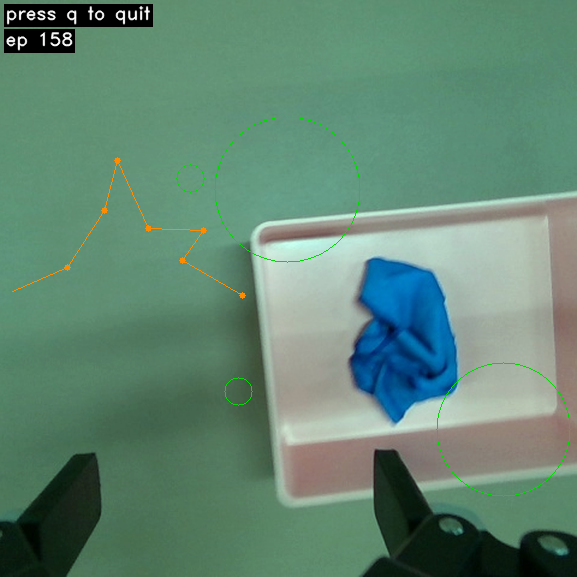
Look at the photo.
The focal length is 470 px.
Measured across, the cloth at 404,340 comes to 9 cm.
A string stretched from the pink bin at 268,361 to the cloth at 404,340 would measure 14 cm.
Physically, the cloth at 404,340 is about 16 cm in length.
